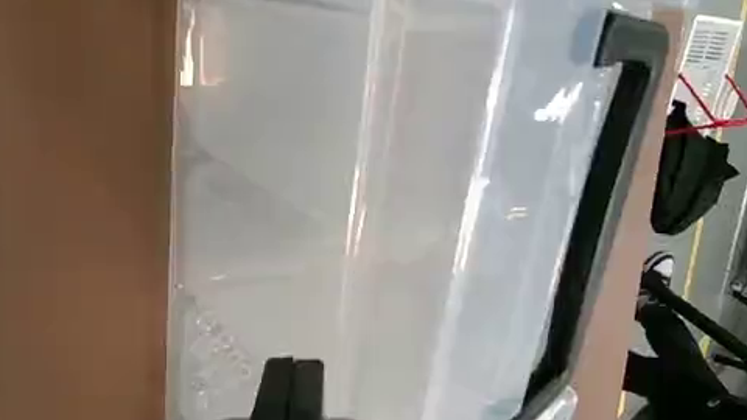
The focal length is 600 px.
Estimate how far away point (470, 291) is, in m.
0.343
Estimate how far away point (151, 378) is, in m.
0.247
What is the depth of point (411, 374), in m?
0.331
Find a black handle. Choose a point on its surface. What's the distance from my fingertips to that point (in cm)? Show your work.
Where the fingertips would meet: at (298, 384), depth ≈ 15.6 cm
Black handle: at (632, 42), depth ≈ 35.8 cm
Ahead = object depth - fingertip depth = 35.8 - 15.6 = 20.2 cm
Right of the fingertips ≈ 18.8 cm
Down from the fingertips ≈ -13.3 cm
Total distance = √(ahead² + right² + down²) = √(20.2² + 18.8² + (-13.3)²) = 30.6 cm
